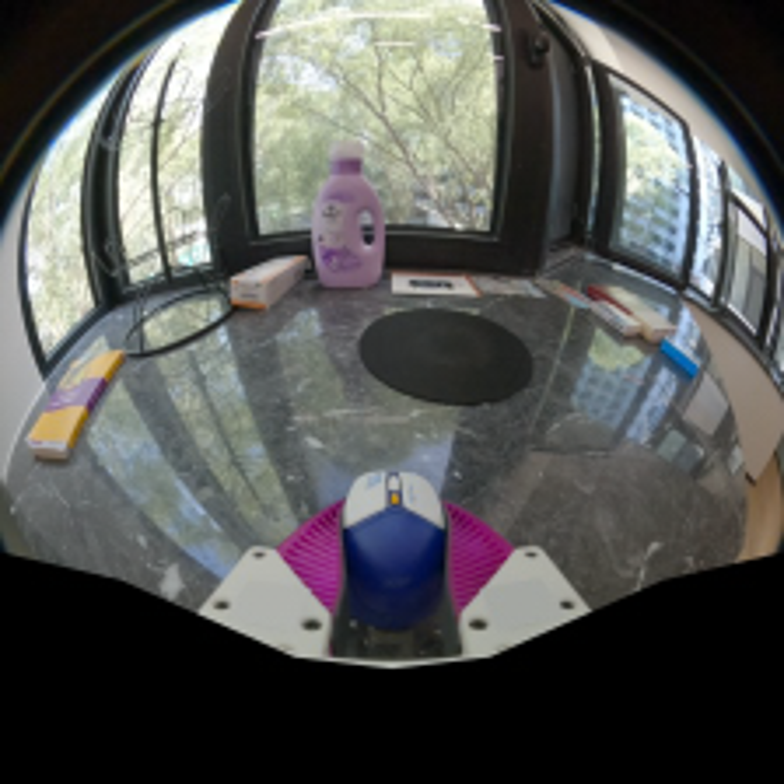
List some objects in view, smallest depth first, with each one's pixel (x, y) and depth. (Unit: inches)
- black round mat: [432, 355], 14.1 in
- white and orange box: [260, 285], 17.4 in
- purple detergent bottle: [341, 257], 19.3 in
- white card: [400, 281], 21.8 in

